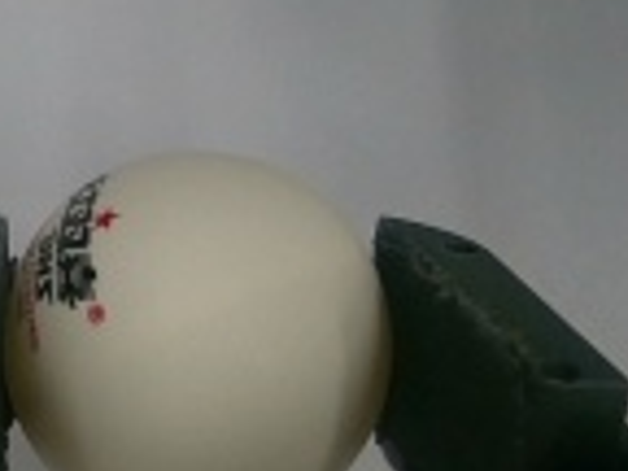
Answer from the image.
How far is the spot at column 80, row 106 from the spot at column 586, row 390?
(A) 41 mm (B) 164 mm (C) 65 mm (D) 103 mm
-> D
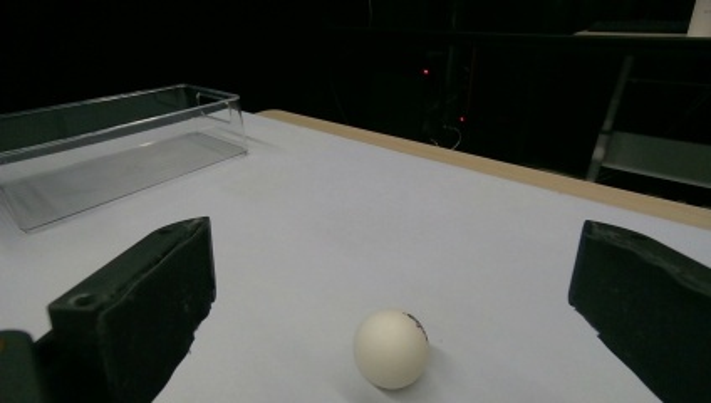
How far is the spot at column 192, row 266 from the spot at column 280, row 351?
(A) 103 mm (B) 162 mm
-> B
